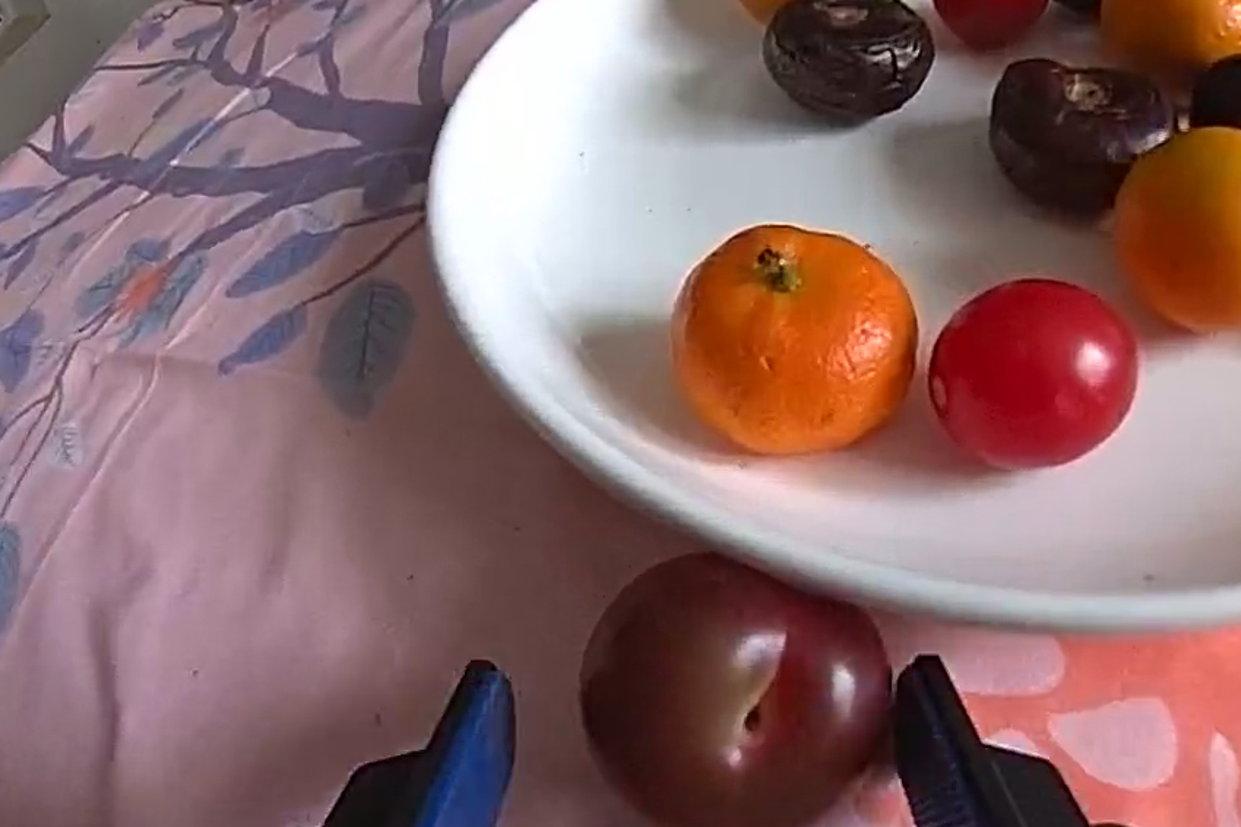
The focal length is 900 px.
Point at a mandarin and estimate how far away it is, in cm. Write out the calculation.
Position in the image: (797, 341)
Endpoints: (671, 325), (915, 362)
Apparent span = sqrt((915 - 671)**2 + (362 - 325)**2) = 247 px
Physical span ~ 3.8 cm
Distance = focal length * physical span / apparent span = 900 * 3.8 / 247 = 13.8 cm
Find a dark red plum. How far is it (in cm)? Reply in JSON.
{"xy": [734, 721], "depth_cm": 10.3}
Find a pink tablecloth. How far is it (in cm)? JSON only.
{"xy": [168, 611], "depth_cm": 16.8}
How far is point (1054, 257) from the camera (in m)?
0.166
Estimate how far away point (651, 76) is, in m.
0.224
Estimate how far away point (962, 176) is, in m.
0.185
